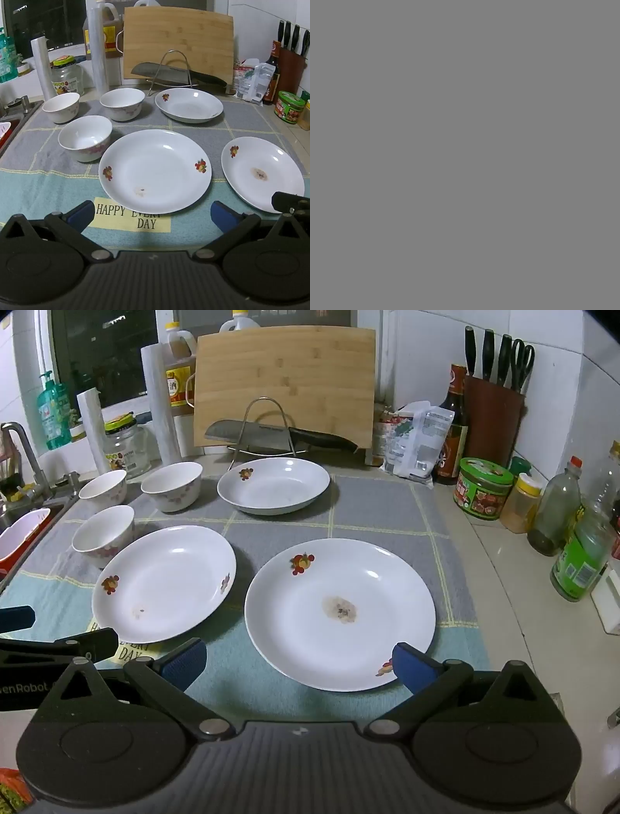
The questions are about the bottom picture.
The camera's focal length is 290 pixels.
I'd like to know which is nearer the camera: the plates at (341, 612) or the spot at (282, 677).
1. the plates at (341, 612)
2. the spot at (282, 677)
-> 2. the spot at (282, 677)
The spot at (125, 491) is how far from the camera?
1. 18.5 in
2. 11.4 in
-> 1. 18.5 in
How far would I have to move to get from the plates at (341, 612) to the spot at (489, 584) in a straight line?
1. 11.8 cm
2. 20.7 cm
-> 2. 20.7 cm
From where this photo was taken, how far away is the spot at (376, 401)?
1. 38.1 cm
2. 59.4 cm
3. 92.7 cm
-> 2. 59.4 cm
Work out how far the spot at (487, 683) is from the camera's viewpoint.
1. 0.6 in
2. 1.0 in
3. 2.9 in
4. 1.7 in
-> 3. 2.9 in
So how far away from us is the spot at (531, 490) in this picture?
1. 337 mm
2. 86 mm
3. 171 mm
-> 1. 337 mm
